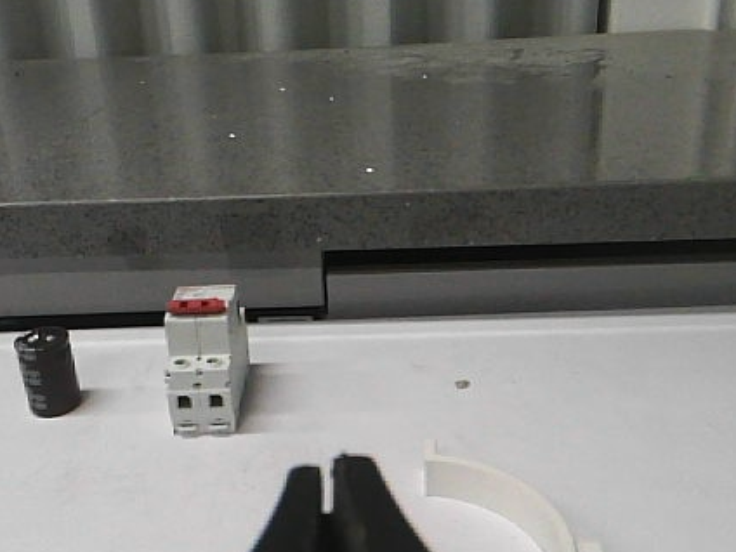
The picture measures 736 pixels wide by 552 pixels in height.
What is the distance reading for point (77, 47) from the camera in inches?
42.98

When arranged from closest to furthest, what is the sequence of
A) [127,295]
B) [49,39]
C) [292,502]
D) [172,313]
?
[292,502] → [172,313] → [127,295] → [49,39]

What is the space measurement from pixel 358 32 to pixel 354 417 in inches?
28.14

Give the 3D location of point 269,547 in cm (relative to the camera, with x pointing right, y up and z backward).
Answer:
(-1.0, -2.8, -8.9)

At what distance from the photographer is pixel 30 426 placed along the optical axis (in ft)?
1.584

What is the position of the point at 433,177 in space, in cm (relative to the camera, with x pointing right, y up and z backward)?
(4.2, 6.4, -56.4)

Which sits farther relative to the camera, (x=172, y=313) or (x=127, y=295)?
(x=127, y=295)

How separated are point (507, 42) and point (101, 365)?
68.8 centimetres

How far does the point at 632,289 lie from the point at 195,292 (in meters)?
0.296

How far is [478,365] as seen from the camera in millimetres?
531

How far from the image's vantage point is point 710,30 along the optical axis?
41.19 inches

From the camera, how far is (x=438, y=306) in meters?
0.595

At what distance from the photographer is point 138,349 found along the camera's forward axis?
1.842 ft

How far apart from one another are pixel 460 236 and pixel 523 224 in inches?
1.56

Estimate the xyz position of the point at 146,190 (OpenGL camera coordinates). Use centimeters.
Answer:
(-14.7, 5.7, -56.2)

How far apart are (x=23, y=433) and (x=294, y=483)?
0.423 metres

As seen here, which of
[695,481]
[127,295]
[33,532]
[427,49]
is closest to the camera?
[33,532]

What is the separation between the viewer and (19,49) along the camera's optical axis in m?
1.098

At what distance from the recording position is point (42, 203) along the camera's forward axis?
544mm

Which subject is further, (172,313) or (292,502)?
(172,313)

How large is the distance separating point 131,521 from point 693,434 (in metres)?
0.293

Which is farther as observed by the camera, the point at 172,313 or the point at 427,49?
the point at 427,49

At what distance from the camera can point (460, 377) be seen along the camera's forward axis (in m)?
0.519
